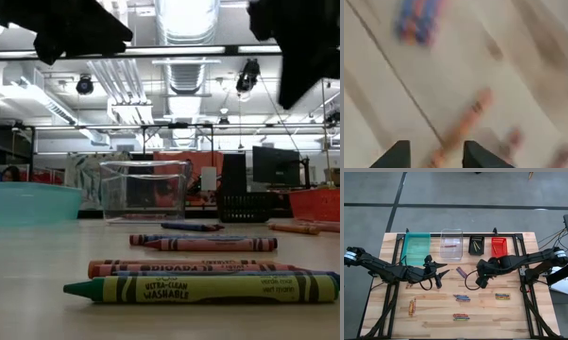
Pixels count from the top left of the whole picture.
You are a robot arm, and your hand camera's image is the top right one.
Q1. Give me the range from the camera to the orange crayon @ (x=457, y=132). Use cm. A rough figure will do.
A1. 26 centimetres

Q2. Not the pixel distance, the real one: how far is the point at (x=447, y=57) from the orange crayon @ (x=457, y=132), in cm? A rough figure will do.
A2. 7 centimetres

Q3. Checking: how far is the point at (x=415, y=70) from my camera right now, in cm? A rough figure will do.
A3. 26 centimetres

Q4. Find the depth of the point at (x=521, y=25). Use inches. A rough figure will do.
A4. 11 inches

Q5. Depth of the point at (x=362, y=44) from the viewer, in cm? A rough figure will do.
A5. 26 centimetres

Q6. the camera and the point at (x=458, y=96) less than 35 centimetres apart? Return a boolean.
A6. true

